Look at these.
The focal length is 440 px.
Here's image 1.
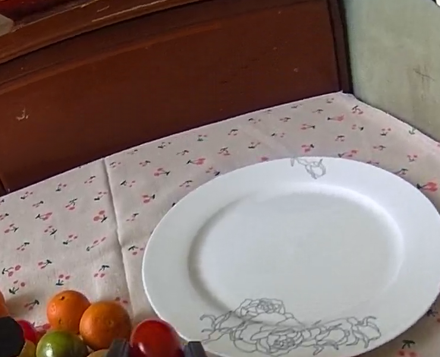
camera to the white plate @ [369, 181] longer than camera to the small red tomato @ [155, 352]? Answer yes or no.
Yes.
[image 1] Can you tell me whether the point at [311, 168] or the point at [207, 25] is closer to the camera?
The point at [311, 168].
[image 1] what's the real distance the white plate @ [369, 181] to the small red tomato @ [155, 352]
About 248 mm.
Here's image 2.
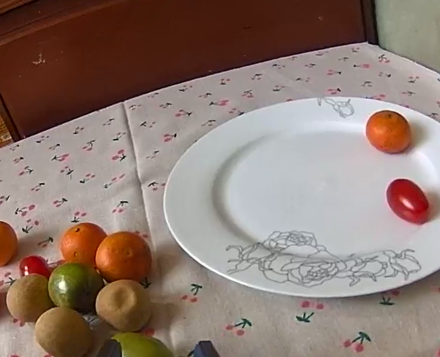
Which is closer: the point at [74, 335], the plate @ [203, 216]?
The point at [74, 335].
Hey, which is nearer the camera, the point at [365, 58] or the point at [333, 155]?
The point at [333, 155].
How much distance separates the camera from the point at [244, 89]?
About 429 mm.
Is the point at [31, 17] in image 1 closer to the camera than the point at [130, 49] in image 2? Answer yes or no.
No.
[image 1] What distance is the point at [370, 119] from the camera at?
About 442 mm.
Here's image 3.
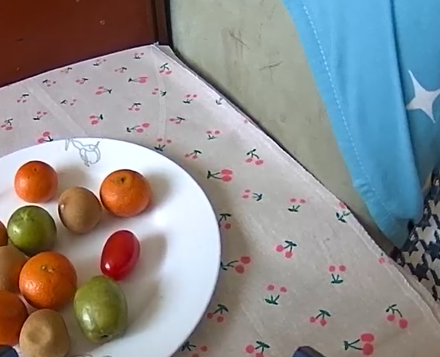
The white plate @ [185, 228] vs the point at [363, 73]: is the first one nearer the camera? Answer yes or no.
No.
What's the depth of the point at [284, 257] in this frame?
About 258 mm.
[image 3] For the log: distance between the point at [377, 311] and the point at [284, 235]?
About 73 mm.
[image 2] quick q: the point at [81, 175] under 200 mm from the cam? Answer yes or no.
No.
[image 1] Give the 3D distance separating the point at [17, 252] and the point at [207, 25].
About 301 mm.
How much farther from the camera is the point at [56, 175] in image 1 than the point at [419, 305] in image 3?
267 mm.
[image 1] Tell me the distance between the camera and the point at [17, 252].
About 357 mm.
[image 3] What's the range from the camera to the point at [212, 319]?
About 229 mm.
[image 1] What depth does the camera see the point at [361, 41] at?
About 475 mm.
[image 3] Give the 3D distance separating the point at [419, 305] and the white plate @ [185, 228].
About 147 mm.
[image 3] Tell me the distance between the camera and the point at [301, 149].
About 299 mm.
